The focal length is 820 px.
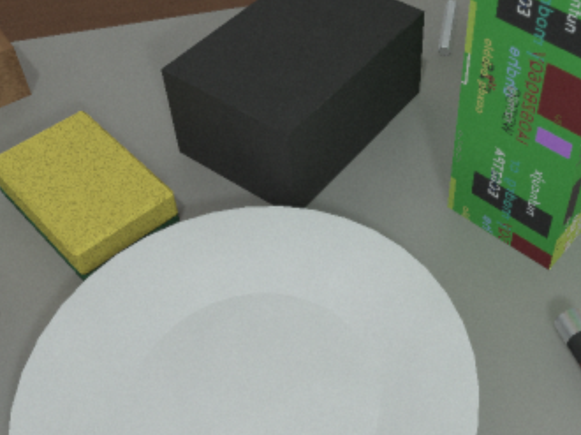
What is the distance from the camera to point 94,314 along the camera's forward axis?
0.395 m

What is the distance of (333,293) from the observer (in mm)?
402

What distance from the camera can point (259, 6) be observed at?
461mm

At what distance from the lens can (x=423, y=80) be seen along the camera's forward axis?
0.507 meters

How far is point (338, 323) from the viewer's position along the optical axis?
15.56 inches

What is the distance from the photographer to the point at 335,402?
37.0 cm

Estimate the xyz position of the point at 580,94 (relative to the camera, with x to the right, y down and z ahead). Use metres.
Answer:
(0.118, -0.050, 0.322)

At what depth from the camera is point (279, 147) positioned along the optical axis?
0.406 m

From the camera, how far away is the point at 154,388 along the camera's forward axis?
15.04 inches

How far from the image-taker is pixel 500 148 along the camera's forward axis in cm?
37.9
